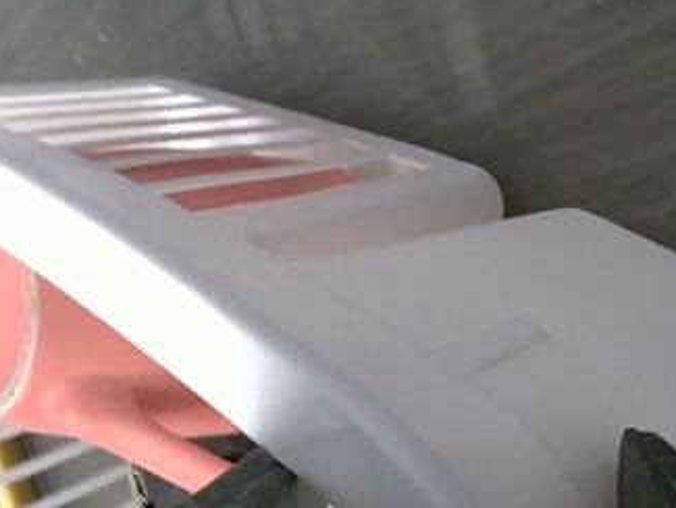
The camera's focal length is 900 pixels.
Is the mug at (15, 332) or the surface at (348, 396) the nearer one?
the surface at (348, 396)
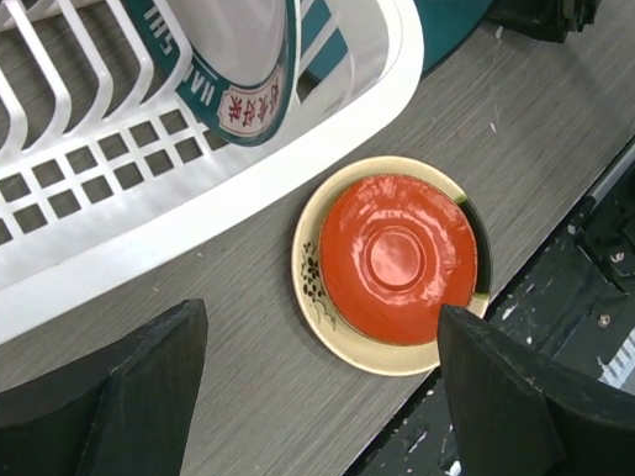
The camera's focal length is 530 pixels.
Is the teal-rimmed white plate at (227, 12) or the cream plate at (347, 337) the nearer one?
the teal-rimmed white plate
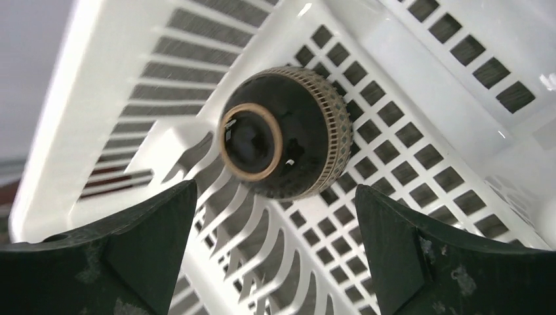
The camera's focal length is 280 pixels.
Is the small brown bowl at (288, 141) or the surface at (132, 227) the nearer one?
the surface at (132, 227)
